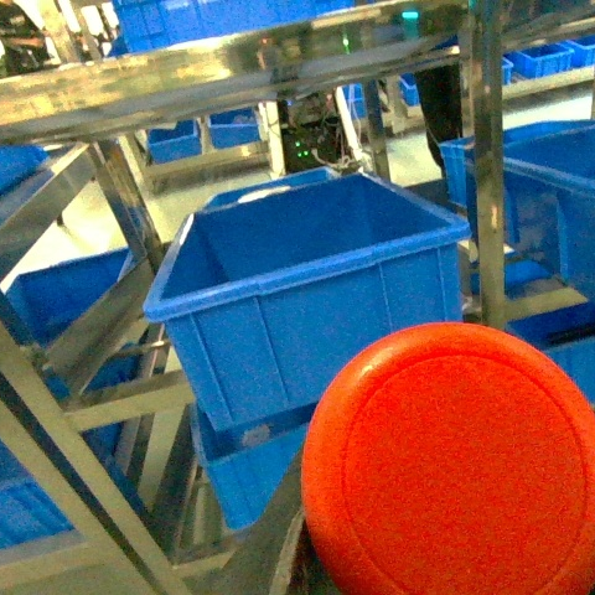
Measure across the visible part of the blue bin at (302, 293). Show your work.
True size ~ 31.0 cm
Edge pixels: (170, 334), (455, 247)
Size in the image = sqrt((455 - 170)**2 + (334 - 247)**2) = 298 px
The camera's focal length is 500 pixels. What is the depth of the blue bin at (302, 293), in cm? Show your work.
Distance = focal length * true size / size in the image = 500 * 31.0 / 298 = 52.0 cm
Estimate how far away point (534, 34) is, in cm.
80.2
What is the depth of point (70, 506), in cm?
78.1
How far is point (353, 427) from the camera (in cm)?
6.4
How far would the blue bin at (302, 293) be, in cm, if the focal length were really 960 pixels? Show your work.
Distance = focal length * true size / size in the image = 960 * 31.0 / 298 = 99.9 cm
